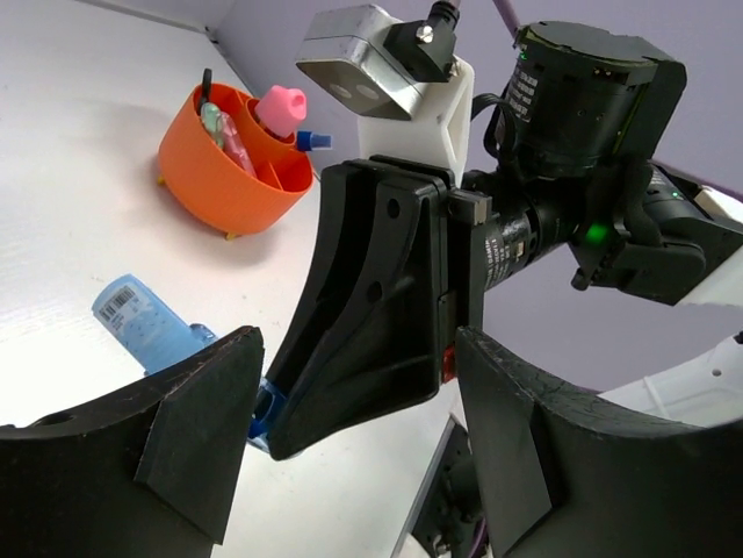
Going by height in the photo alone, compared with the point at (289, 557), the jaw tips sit higher.
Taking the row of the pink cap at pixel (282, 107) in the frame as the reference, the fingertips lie below it.
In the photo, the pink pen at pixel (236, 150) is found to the left of the gripper.
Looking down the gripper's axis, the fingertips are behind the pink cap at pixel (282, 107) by 32.2 centimeters.
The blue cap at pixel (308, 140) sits 40.7 centimeters from the gripper's fingertips.
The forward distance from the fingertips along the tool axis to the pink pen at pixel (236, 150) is 29.0 centimeters.
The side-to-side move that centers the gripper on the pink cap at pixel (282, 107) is 8.1 centimeters to the left.
